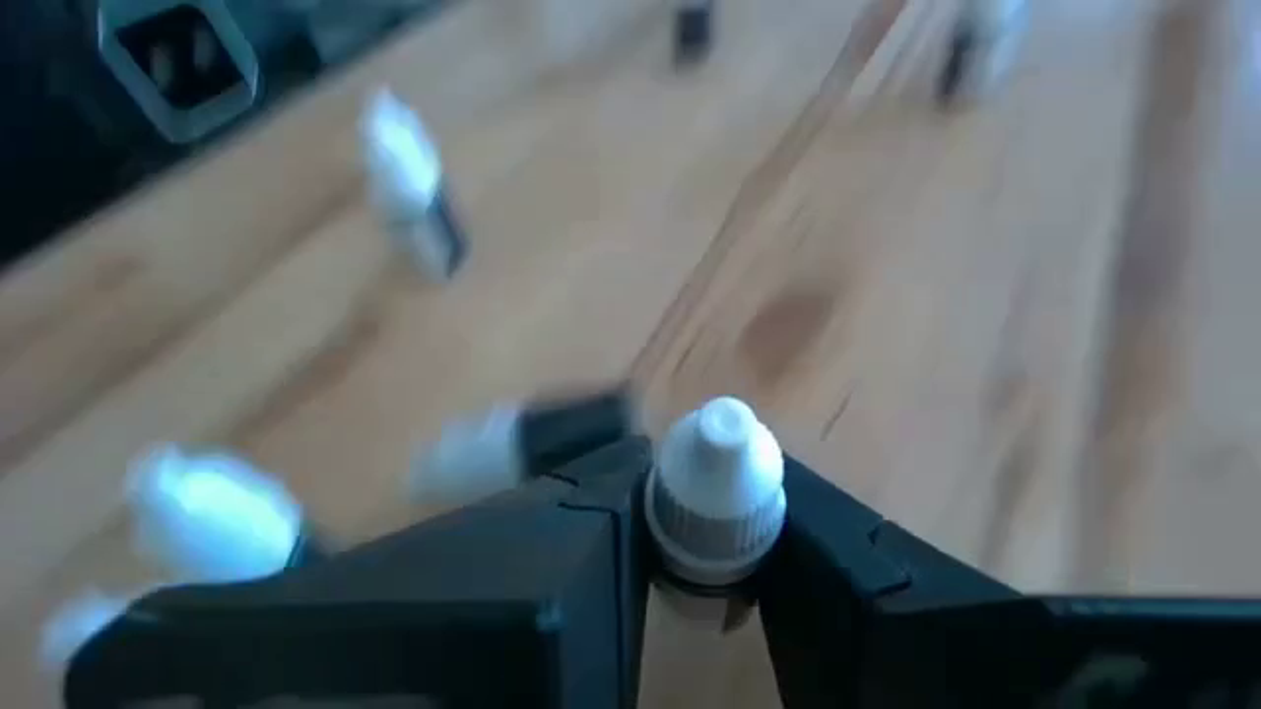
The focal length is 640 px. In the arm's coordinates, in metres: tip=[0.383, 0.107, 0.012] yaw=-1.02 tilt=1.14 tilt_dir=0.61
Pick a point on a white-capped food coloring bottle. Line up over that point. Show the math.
White-capped food coloring bottle: pixel (720, 483)
Where the gripper would land: (713, 541)
Error right in the picture ≈ 0.002 m
Error up in the picture ≈ -0.020 m (measured parallel to the ground, though from here the point appears above the landing spot)
Picture right, in the arm's axes = (cos(yaw), sin(yaw)) = (cos(-1.02), sin(-1.02)) = (0.523, -0.852)
Picture up, in the arm's axes = (-sin(yaw), cos(yaw)) = (0.852, 0.523)
Move = error right × picture right + error up × picture up = 0.002 × (0.523, -0.852) + (-0.020) × (0.852, 0.523) = (-0.016, -0.012) m
New position = tip + move = (0.383, 0.107) + (-0.016, -0.012) = (0.367, 0.095) m
Length of the move = √((-0.016)² + (-0.012)²) = 0.02000 m
Already lined up (within 0.02 m)? 0.02000 ≥ 0.02, so no
